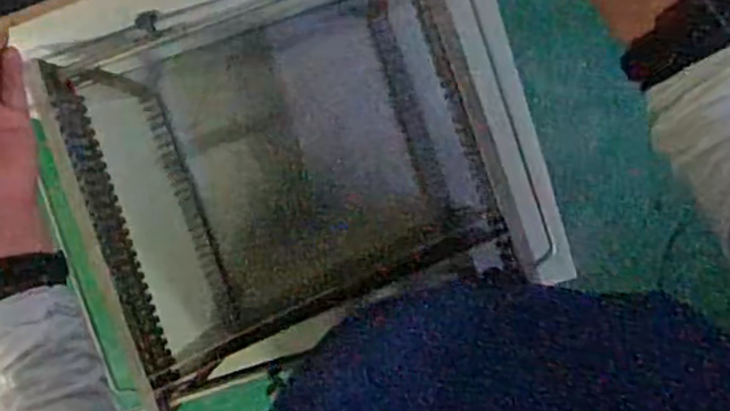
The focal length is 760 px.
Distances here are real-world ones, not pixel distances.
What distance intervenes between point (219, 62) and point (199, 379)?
41.3cm

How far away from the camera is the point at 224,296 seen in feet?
3.410

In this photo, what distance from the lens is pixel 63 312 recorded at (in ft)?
1.702

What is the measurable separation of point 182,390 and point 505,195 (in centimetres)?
41.7

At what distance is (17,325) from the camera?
49.0cm

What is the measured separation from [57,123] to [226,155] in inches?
11.03

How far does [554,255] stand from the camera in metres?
0.784

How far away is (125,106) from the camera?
102.7cm

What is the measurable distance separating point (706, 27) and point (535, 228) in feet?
1.067

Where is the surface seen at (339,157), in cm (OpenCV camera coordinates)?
(-3.5, -6.4, 100.7)

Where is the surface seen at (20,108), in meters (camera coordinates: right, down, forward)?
(-0.266, -0.075, 0.566)

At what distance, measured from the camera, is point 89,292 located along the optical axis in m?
0.792

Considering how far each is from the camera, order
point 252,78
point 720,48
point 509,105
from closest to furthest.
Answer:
point 720,48
point 509,105
point 252,78

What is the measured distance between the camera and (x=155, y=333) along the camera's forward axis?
2.772 feet

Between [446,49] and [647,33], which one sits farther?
[446,49]

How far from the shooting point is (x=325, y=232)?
102.2 centimetres

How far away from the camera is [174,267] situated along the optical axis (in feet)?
3.425

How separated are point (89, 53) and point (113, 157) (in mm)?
236

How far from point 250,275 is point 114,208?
25.8 cm

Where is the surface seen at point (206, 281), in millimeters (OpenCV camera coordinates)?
(-222, 106, 1040)

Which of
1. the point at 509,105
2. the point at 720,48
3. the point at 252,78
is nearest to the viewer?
the point at 720,48

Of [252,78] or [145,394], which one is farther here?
[252,78]
